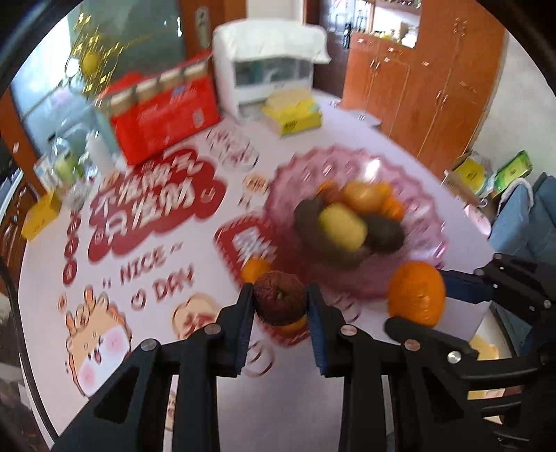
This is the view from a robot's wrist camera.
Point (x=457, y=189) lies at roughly 1.096 m from the camera.
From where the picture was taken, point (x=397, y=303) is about 0.103 m away.
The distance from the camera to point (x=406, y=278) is 0.103 m.
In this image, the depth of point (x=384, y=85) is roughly 1.368 m.
